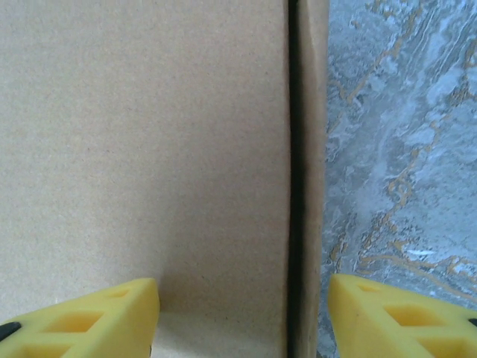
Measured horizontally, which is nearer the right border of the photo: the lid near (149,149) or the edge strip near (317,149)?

the edge strip

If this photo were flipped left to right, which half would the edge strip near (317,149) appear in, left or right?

left

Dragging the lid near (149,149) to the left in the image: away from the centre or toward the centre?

away from the centre

